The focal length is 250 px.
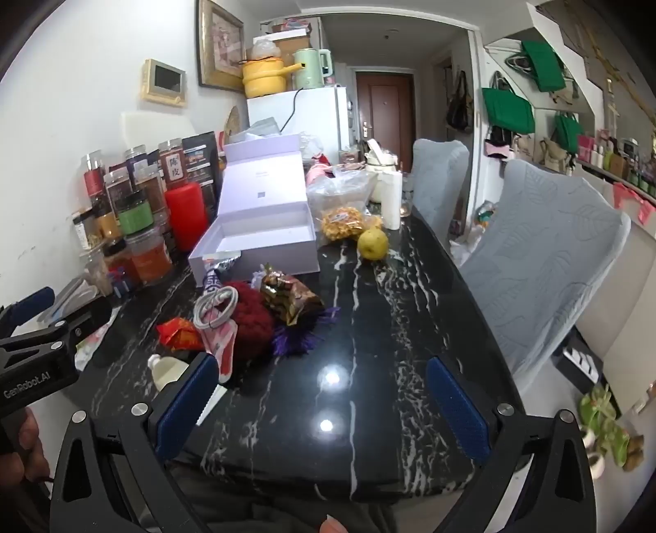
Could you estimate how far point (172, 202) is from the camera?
0.471m

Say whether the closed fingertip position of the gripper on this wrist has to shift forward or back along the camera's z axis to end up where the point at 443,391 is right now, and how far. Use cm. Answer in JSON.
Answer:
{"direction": "back", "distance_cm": 3.9}

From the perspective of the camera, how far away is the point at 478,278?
1.939ft

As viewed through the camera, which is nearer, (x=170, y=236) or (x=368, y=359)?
(x=368, y=359)

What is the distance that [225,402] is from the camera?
0.740 feet

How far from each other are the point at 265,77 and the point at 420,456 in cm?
140.6

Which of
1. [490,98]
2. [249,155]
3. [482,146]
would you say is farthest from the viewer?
[482,146]

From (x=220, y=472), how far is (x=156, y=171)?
1.747ft

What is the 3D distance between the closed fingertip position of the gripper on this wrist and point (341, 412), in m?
0.123

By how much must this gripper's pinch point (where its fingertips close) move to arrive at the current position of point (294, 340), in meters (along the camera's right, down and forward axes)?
(-0.033, 0.035, 0.160)

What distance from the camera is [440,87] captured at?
2253 mm

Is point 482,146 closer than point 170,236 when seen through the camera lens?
No

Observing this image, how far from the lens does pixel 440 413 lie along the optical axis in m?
0.198

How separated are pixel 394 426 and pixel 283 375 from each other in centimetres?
12.6

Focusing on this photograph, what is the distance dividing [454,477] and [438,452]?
30 mm

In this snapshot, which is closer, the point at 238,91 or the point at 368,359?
the point at 368,359

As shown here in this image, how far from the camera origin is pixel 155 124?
1.791 ft

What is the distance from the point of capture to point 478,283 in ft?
1.916

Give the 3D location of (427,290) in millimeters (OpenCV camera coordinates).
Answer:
(158, 16, 359)

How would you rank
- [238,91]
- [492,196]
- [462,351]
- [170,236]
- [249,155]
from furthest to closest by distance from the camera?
1. [492,196]
2. [238,91]
3. [249,155]
4. [170,236]
5. [462,351]

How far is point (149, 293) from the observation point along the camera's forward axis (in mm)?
406

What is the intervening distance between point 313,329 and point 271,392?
10.1cm

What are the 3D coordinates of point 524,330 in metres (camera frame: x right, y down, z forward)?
(0.414, 0.104, 0.388)

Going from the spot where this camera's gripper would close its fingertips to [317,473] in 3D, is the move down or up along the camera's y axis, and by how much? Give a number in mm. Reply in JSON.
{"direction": "down", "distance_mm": 123}

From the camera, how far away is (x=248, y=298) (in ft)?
0.984

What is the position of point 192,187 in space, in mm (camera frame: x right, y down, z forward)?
(-295, -210, 490)

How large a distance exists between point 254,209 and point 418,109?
12.369 feet
